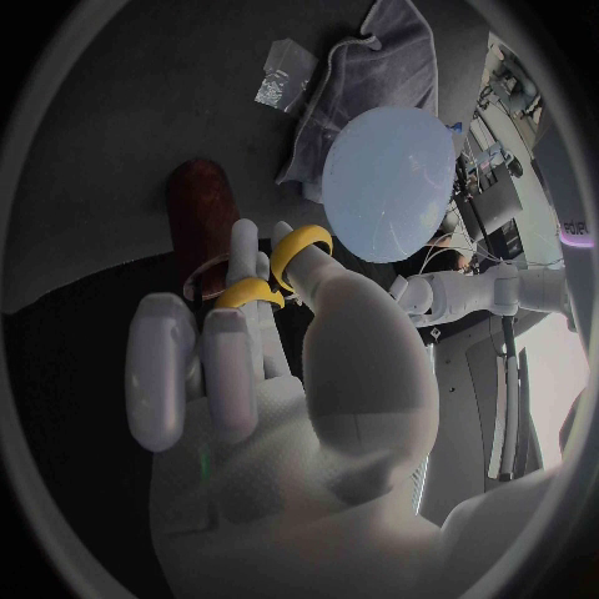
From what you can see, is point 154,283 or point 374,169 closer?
point 374,169

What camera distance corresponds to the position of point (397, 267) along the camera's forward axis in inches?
89.56

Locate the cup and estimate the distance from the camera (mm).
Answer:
(199, 219), 130 mm

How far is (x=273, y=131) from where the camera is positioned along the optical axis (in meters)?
0.165

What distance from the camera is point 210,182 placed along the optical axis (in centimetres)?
14.3

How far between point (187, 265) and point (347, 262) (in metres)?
1.196

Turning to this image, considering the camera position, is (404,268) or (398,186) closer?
(398,186)

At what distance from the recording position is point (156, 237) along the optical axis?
0.600 ft

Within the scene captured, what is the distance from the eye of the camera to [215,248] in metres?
0.128

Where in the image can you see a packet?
(286, 76)

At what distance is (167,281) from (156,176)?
172mm

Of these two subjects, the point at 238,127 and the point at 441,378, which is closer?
the point at 238,127

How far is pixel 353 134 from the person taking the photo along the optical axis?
0.149m

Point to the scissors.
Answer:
(290, 247)

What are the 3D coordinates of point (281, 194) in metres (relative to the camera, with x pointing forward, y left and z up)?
(0.277, 0.024, 0.150)

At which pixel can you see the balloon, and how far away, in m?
[389,181], 0.144 m

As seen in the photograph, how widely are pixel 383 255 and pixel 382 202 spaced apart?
60mm

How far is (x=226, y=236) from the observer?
13.7 cm

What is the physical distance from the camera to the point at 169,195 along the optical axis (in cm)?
13.7

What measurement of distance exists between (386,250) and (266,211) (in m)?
0.214

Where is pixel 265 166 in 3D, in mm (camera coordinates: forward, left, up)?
(207, 42, 149)
